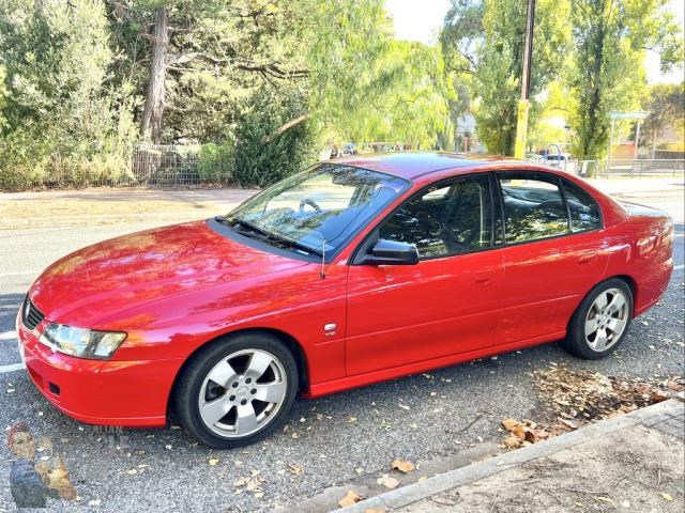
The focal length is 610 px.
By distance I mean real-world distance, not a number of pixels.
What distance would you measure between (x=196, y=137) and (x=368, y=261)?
61.9 ft

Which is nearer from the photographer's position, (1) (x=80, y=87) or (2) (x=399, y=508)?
(2) (x=399, y=508)

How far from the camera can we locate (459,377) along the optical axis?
446 cm

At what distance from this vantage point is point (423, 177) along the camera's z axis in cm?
395

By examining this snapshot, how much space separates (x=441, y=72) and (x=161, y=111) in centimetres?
867

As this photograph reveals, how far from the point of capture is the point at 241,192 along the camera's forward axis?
55.5 feet

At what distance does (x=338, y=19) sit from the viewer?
1739 cm

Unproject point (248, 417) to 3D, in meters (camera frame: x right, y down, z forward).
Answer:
(-0.51, 0.88, 3.32)

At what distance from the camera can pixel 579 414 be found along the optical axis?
404 cm

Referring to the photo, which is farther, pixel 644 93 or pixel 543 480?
pixel 644 93

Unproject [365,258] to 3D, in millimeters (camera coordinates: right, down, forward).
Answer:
(134, 9, 3557)

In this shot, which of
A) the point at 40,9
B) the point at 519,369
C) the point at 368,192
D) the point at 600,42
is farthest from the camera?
the point at 600,42

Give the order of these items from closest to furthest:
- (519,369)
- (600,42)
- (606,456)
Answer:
(606,456) → (519,369) → (600,42)

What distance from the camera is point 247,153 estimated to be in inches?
739

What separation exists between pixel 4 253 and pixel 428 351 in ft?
21.1

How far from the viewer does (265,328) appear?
3.26 meters

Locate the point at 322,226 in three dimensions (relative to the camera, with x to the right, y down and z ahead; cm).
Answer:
(-12, -19, 383)

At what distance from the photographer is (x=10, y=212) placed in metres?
11.3

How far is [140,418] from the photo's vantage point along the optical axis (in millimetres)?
3074

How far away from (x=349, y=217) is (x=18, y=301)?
3565mm

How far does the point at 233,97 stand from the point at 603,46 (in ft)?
55.5

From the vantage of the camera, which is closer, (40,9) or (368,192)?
(368,192)

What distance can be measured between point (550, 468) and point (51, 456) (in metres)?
2.57
